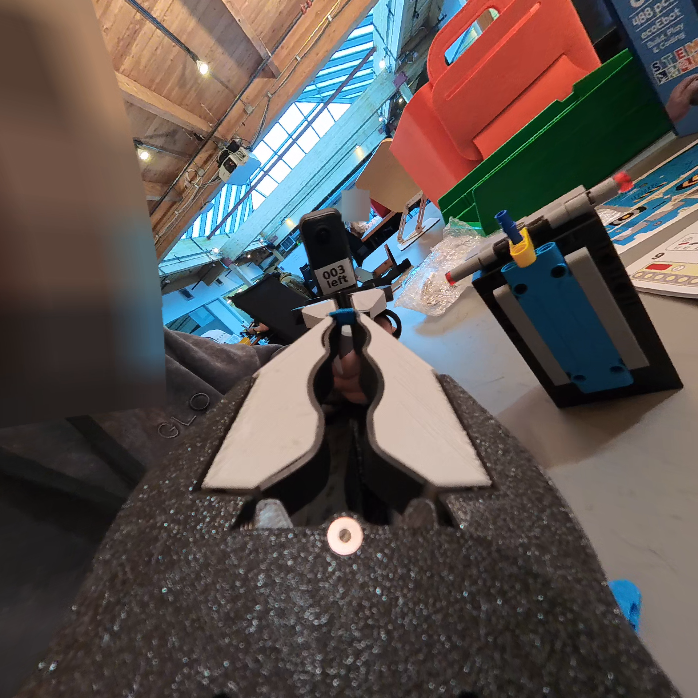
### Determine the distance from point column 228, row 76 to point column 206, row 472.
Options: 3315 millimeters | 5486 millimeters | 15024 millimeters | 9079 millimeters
5486 millimeters

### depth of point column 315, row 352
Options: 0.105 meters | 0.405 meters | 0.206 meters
0.105 meters

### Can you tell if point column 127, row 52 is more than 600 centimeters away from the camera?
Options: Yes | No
No

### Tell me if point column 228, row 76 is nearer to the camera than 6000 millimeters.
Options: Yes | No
Yes

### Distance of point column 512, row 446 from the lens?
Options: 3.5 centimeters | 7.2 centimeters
7.2 centimeters

